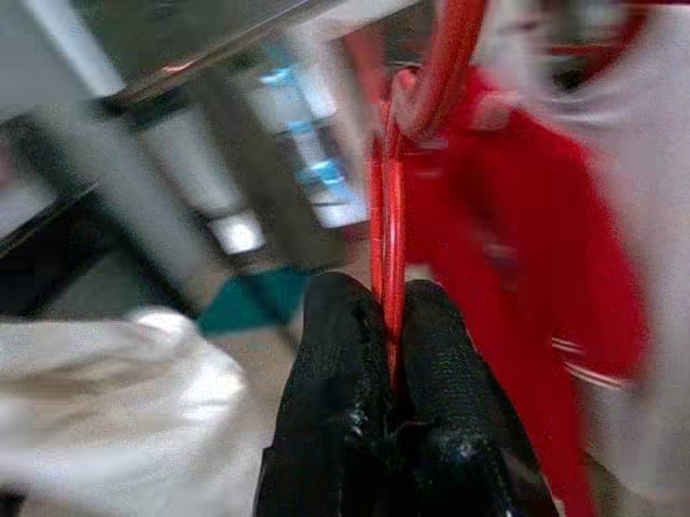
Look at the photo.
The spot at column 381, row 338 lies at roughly 0.071 meters from the camera.
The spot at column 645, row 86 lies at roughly 0.319 meters from the camera.
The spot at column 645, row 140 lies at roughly 0.337 meters from the camera.
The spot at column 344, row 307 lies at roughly 0.076 meters from the camera.
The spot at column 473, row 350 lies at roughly 0.069 meters from the camera.
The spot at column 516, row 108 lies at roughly 0.324 meters from the camera.
